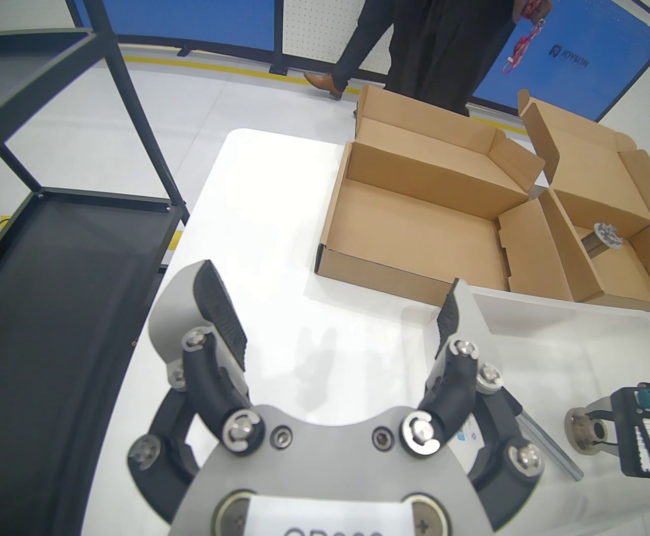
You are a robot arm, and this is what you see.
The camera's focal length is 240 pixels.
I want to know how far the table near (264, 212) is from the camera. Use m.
0.367

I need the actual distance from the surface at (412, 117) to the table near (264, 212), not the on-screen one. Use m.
0.372

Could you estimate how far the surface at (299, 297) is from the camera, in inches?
12.1

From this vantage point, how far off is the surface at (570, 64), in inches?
60.0

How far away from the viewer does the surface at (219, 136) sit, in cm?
128.9

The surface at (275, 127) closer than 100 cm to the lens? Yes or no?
no

